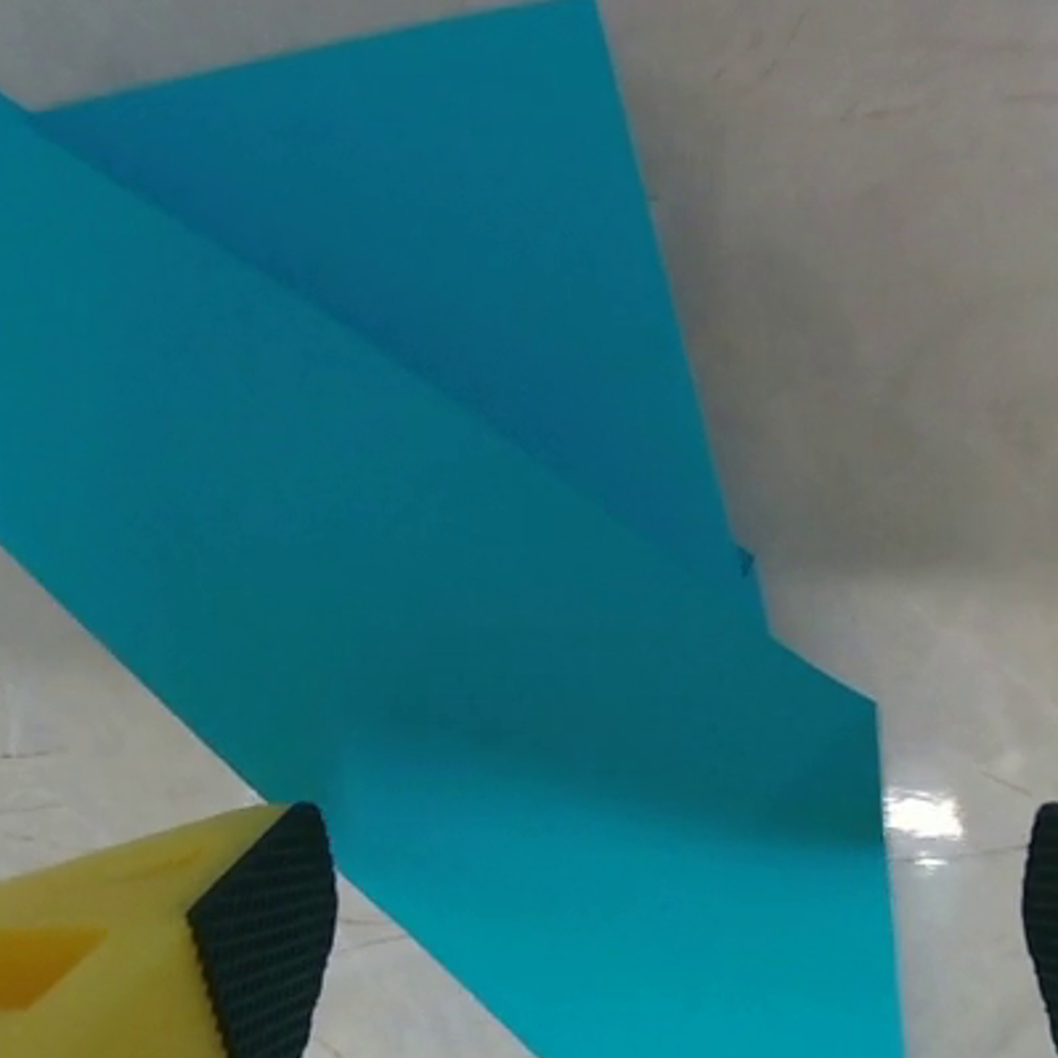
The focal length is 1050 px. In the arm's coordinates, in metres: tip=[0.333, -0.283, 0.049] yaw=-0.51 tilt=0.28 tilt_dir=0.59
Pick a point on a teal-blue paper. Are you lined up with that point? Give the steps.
Teal-blue paper: pixel (595, 791)
Where the gripper would land: (654, 774)
Gap right in the picture ≈ -0.006 m
Gap up in the picture ≈ -0.001 m
Picture right, in the arm's axes = (cos(yaw), sin(yaw)) = (cos(-0.51), sin(-0.51)) = (0.873, -0.488)
Picture up, in the arm's axes = (-sin(yaw), cos(yaw)) = (0.488, 0.873)
Move = gap right × picture right + gap up × picture up = -0.006 × (0.873, -0.488) + (-0.001) × (0.488, 0.873) = (-0.006, 0.002) m
Target = tip + move = (0.333, -0.283) + (-0.006, 0.002) = (0.327, -0.281) m
Distance to move = √((-0.006)² + 0.002²) = 0.006 m
Lined up (within 0.02 m)? 0.006 < 0.02, so yes
